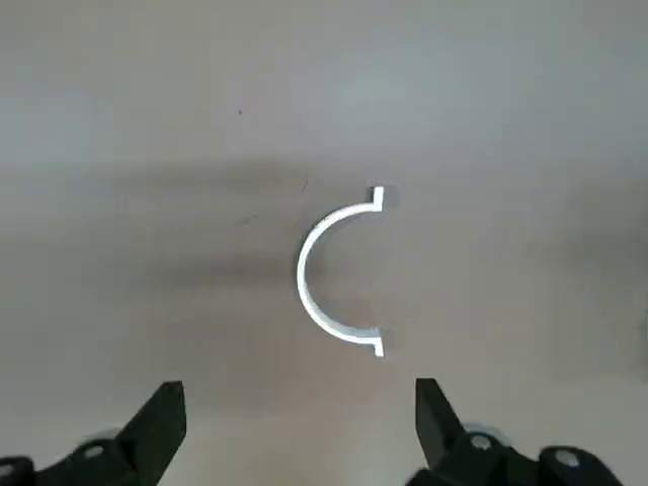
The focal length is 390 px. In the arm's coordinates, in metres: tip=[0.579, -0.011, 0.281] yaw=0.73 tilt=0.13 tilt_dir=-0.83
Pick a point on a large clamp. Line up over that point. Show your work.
Large clamp: pixel (303, 270)
Where the gripper would land: (317, 231)
Gap right in the picture ≈ -0.017 m
Gap up in the picture ≈ -0.044 m
Picture right, in the arm's axes = (cos(yaw), sin(yaw)) = (cos(0.73), sin(0.73)) = (0.745, 0.667)
Picture up, in the arm's axes = (-sin(yaw), cos(yaw)) = (-0.667, 0.745)
Move = gap right · picture right + gap up · picture up = -0.017 · (0.745, 0.667) + (-0.044) · (-0.667, 0.745) = (0.017, -0.044) m
Target = tip + move = (0.579, -0.011) + (0.017, -0.044) = (0.596, -0.055) m
Length of the move = √(0.017² + (-0.044)²) = 0.047 m
Lined up already (within 0.02 m)? 0.047 ≥ 0.02, so no
